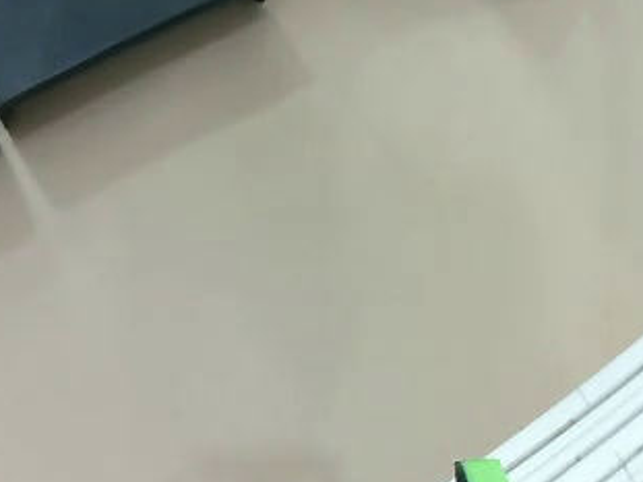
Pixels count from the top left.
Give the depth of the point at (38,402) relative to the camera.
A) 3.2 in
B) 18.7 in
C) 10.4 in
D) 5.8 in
B)
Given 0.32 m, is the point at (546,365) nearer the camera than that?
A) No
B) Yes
A)
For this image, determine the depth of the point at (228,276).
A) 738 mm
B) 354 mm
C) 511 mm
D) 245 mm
C)
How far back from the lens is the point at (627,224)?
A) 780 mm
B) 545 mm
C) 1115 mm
B)
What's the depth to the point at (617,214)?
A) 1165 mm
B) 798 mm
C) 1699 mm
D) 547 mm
D)
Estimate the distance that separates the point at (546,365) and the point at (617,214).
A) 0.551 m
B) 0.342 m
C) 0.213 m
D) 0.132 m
D)
